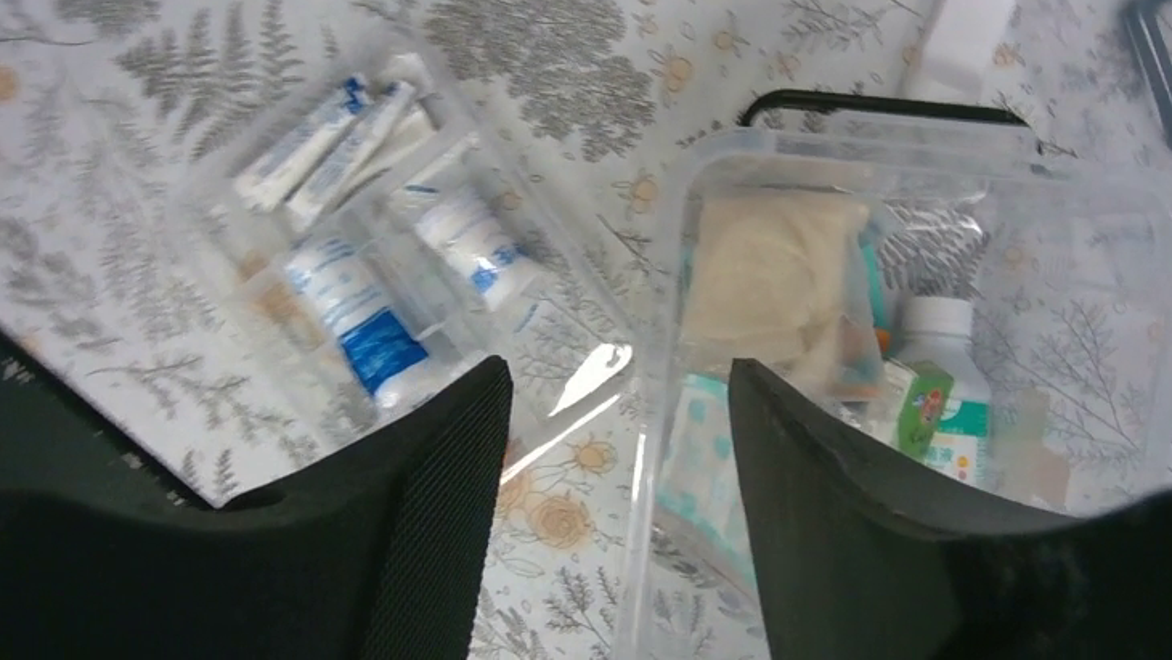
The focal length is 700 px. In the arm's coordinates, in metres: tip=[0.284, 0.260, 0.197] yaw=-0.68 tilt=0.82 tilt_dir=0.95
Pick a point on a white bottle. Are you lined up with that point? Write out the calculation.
White bottle: pixel (938, 341)
Where the gripper would land if lowered straight down: (648, 298)
Error right in the picture ≈ 0.137 m
Error up in the picture ≈ -0.019 m
Picture right, in the arm's axes = (cos(yaw), sin(yaw)) = (cos(-0.68), sin(-0.68)) = (0.778, -0.629)
Picture up, in the arm's axes = (-sin(yaw), cos(yaw)) = (0.629, 0.778)
Move = error right * picture right + error up * picture up = 0.137 * (0.778, -0.629) + (-0.019) * (0.629, 0.778) = (0.095, -0.101) m
Goal = tip + move = (0.284, 0.260) + (0.095, -0.101) = (0.379, 0.159) m
Length of the move = sqrt(0.095^2 + (-0.101)^2) = 0.139 m
Lined up (within 0.02 m)? 0.139 >= 0.02, so no
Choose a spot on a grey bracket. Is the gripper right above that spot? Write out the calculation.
Grey bracket: pixel (1161, 71)
Where the gripper would land if lowered straight down: (648, 298)
Error right in the picture ≈ 0.235 m
Error up in the picture ≈ 0.105 m
Picture right, in the arm's axes = (cos(yaw), sin(yaw)) = (cos(-0.68), sin(-0.68)) = (0.778, -0.629)
Picture up, in the arm's axes = (-sin(yaw), cos(yaw)) = (0.629, 0.778)
Move = error right * picture right + error up * picture up = 0.235 * (0.778, -0.629) + 0.105 * (0.629, 0.778) = (0.249, -0.066) m
Goal = tip + move = (0.284, 0.260) + (0.249, -0.066) = (0.533, 0.194) m
Length of the move = sqrt(0.249^2 + (-0.066)^2) = 0.258 m
Lined up (within 0.02 m)? 0.258 >= 0.02, so no
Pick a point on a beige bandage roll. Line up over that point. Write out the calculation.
Beige bandage roll: pixel (773, 277)
Where the gripper would land if lowered straight down: (648, 298)
Error right in the picture ≈ 0.051 m
Error up in the picture ≈ 0.013 m
Picture right, in the arm's axes = (cos(yaw), sin(yaw)) = (cos(-0.68), sin(-0.68)) = (0.778, -0.629)
Picture up, in the arm's axes = (-sin(yaw), cos(yaw)) = (0.629, 0.778)
Move = error right * picture right + error up * picture up = 0.051 * (0.778, -0.629) + 0.013 * (0.629, 0.778) = (0.048, -0.022) m
Goal = tip + move = (0.284, 0.260) + (0.048, -0.022) = (0.332, 0.238) m
Length of the move = sqrt(0.048^2 + (-0.022)^2) = 0.053 m
Lined up before moving (within 0.02 m)? 0.053 >= 0.02, so no
